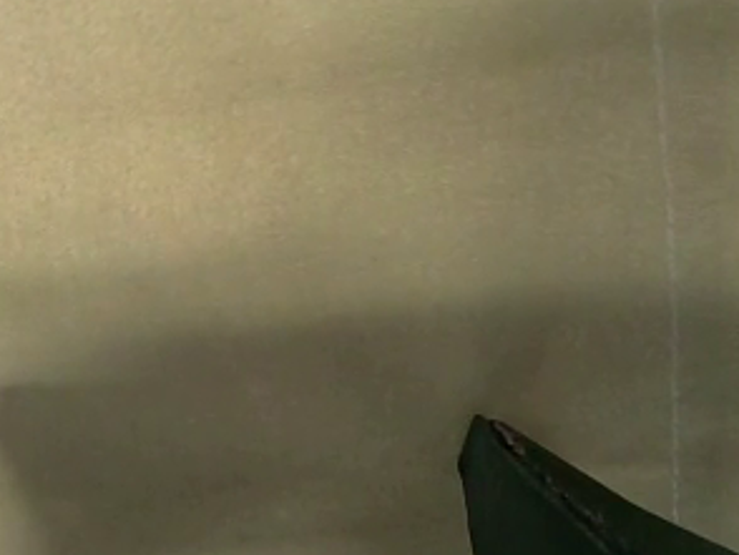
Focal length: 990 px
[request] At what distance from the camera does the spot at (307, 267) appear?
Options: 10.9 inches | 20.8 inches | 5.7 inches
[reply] 5.7 inches
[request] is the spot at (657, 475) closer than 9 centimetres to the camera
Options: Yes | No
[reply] No
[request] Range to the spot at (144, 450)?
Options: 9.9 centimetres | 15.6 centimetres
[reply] 15.6 centimetres
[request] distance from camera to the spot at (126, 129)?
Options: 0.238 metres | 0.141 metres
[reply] 0.141 metres
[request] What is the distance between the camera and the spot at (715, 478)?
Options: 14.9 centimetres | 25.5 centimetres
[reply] 14.9 centimetres
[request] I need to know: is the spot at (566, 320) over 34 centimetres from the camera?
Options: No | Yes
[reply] No
